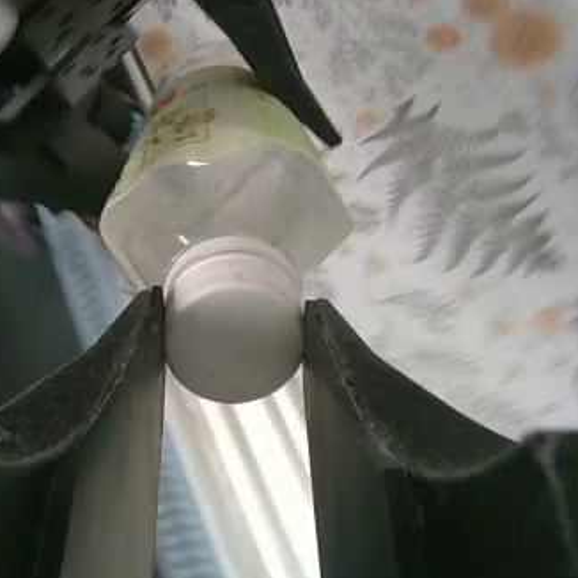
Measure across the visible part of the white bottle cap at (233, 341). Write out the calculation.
Actual size ≈ 3.4 cm
Opposite edges: (233, 236), (233, 403)
Apparent size = 403 − 236 = 167 px
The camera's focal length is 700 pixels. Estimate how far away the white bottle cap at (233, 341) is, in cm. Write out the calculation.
Distance from the camera = focal length × actual size / apparent size = 700 × 3.4 / 167 = 14.3 cm
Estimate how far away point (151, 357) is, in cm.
11.6
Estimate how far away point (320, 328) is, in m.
0.123
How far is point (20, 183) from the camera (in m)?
0.210
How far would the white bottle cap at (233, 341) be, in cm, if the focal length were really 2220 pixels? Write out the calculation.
Distance from the camera = focal length × actual size / apparent size = 2220 × 3.4 / 167 = 45.2 cm
